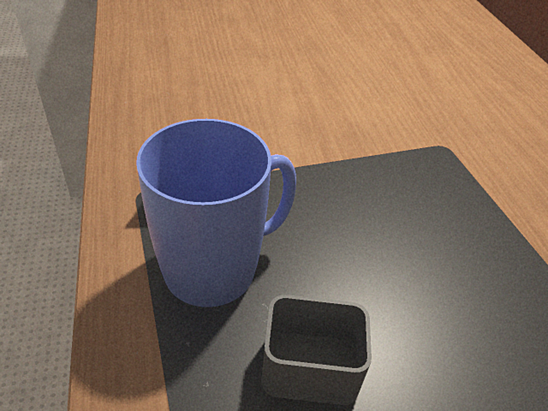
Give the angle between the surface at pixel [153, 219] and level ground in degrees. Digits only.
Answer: 88
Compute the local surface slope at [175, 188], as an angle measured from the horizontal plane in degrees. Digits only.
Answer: 87
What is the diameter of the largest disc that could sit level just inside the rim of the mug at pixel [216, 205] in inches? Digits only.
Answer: 3
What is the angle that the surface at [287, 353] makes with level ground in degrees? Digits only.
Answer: 0
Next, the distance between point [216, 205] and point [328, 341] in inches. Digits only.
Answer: 6
